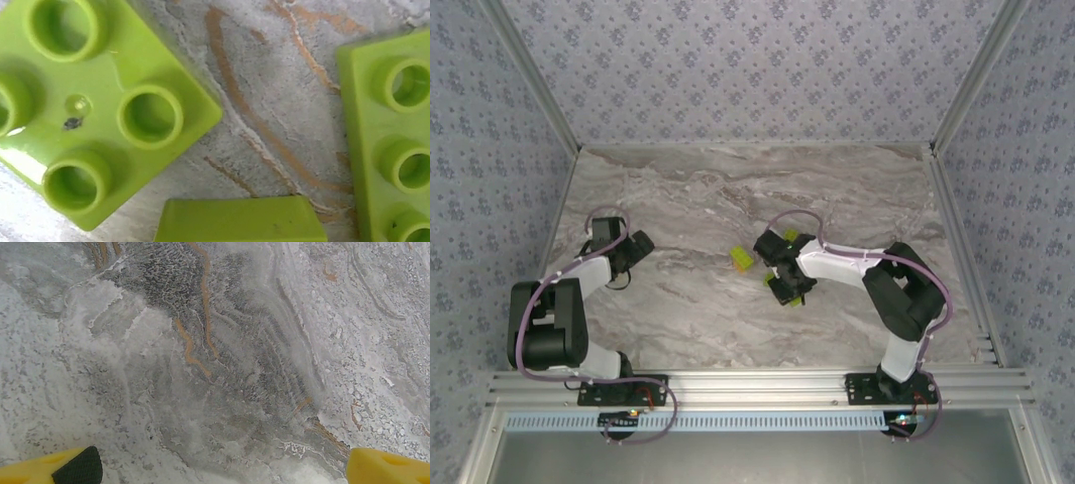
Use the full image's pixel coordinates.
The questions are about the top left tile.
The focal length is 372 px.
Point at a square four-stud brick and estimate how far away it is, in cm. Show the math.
Location: (73, 86)
Endpoints: (8, 166), (148, 26)
Size in pixels = √((148 − 8)² + (166 − 26)²) = 198 px
True size ≈ 3.2 cm
Depth = focal length × true size ÷ size in pixels = 372 × 3.2 ÷ 198 = 6.0 cm
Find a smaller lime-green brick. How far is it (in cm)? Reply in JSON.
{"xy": [239, 237], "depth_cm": 6.7}
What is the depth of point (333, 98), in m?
0.077
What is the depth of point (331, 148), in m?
0.081
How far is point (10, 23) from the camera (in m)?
0.054
